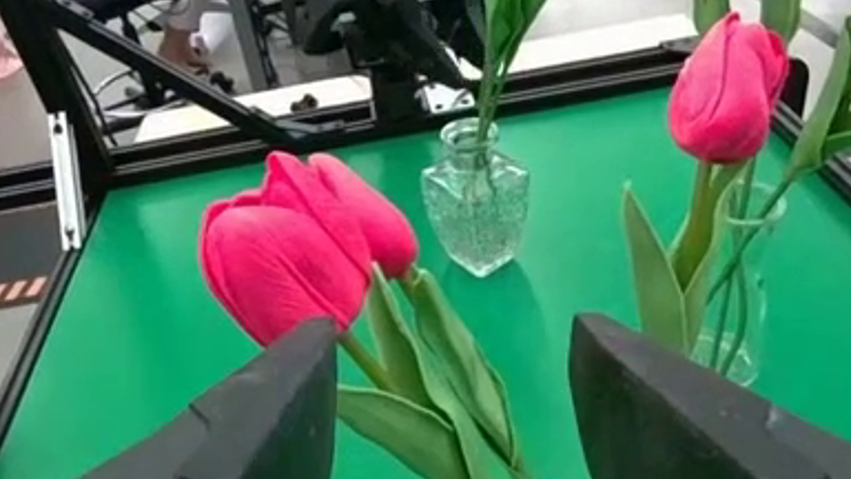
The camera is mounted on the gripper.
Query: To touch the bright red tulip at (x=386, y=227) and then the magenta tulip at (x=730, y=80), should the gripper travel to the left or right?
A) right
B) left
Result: A
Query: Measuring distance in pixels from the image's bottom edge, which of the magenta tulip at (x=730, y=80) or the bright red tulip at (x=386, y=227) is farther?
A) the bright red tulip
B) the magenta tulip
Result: B
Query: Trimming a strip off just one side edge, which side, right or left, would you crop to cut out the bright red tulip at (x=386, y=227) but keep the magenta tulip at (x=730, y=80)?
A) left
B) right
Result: A
